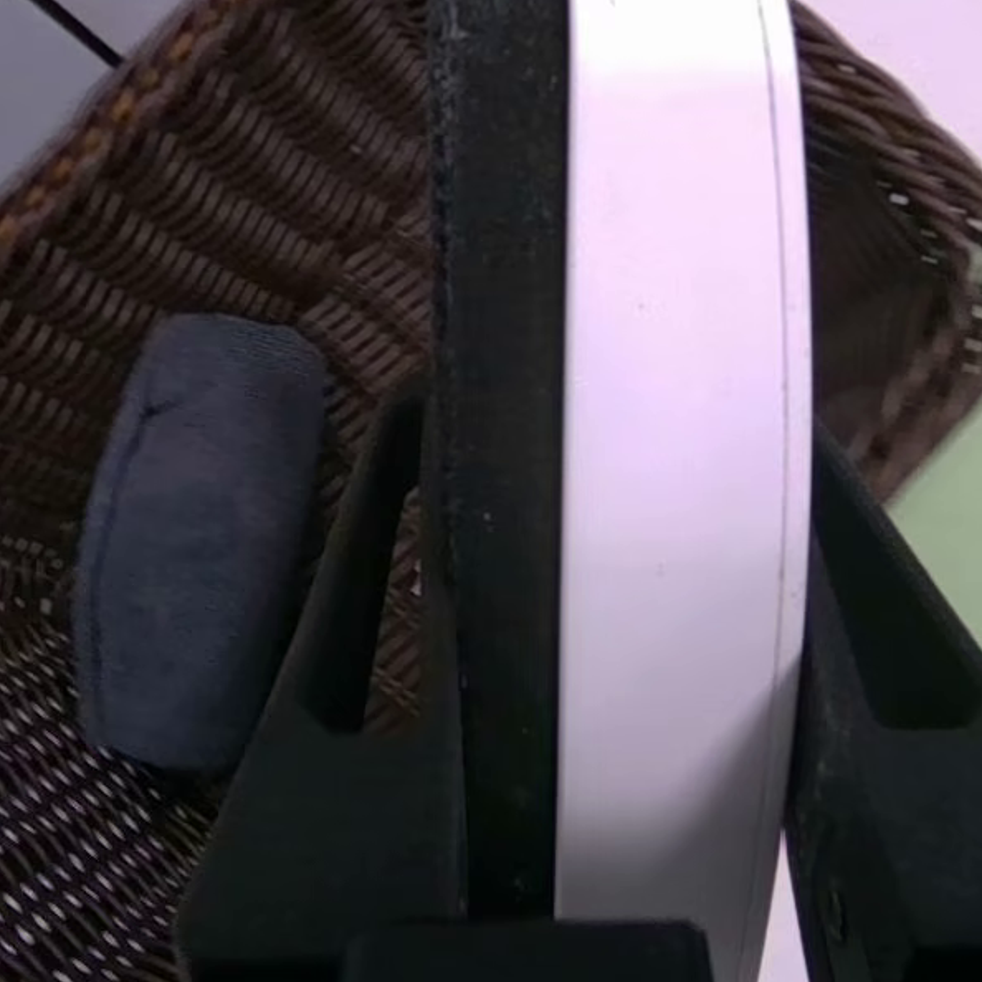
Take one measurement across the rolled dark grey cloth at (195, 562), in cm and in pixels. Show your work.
Actual size ≈ 12.3 cm
Endpoints: (148, 768), (251, 321)
Size in pixels = √((251 − 148)² + (768 − 321)²) = 459 px
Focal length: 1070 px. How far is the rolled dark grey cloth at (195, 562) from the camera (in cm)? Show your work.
Depth = focal length × actual size ÷ size in pixels = 1070 × 12.3 ÷ 459 = 28.7 cm
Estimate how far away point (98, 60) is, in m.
0.258
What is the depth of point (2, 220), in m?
0.264
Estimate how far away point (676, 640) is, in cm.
7.8
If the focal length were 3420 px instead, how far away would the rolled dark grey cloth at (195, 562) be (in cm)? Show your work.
Depth = focal length × actual size ÷ size in pixels = 3420 × 12.3 ÷ 459 = 91.6 cm
